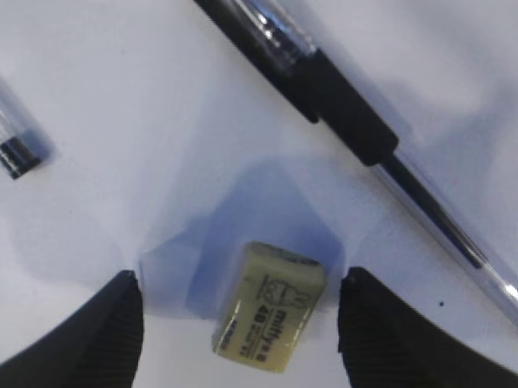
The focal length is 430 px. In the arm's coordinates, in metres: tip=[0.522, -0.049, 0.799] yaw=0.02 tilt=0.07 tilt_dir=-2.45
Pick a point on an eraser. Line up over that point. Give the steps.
Eraser: at (269, 307)
Where the gripper would land: (237, 280)
Gap right in the picture ≈ 0.009 m
Gap up in the picture ≈ -0.002 m
Picture right, in the arm's axes = (cos(yaw), sin(yaw)) = (cos(0.02), sin(0.02)) = (1.000, 0.020)
Picture up, in the arm's axes = (-sin(yaw), cos(yaw)) = (-0.020, 1.000)
Move = gap right × picture right + gap up × picture up = 0.009 × (1.000, 0.020) + (-0.002) × (-0.020, 1.000) = (0.009, -0.002) m
Goal = tip + move = (0.522, -0.049) + (0.009, -0.002) = (0.531, -0.051) m
Distance to move = √(0.009² + (-0.002)²) = 0.009 m
Already lined up (within 0.02 m)? 0.009 < 0.02, so yes
